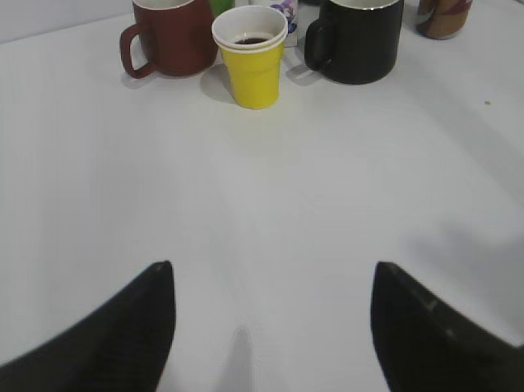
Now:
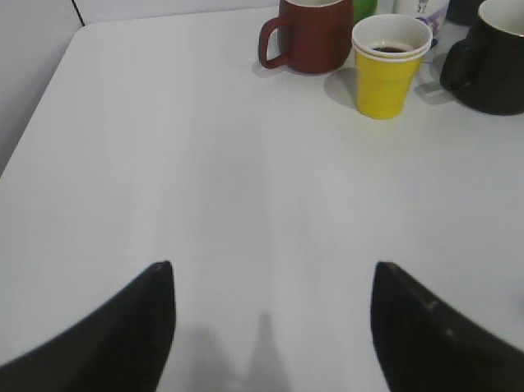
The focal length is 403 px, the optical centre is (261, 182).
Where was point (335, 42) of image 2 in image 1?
[199, 41]
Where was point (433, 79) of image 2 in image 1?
[300, 61]
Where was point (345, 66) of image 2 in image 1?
[217, 62]
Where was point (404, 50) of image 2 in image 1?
[265, 39]
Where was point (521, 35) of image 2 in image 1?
[363, 8]
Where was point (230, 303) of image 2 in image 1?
hidden
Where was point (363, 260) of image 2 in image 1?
[272, 249]
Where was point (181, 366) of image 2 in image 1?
out of view
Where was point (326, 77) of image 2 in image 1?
[200, 77]
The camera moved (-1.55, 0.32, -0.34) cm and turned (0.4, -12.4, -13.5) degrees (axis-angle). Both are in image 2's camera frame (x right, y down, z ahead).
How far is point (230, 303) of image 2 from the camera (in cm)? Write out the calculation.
Same point in image 1: hidden, so can't triangulate
Depth ≈ 29.8 cm
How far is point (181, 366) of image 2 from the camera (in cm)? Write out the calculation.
Same point in image 1: out of view, so can't triangulate
Depth ≈ 27.1 cm
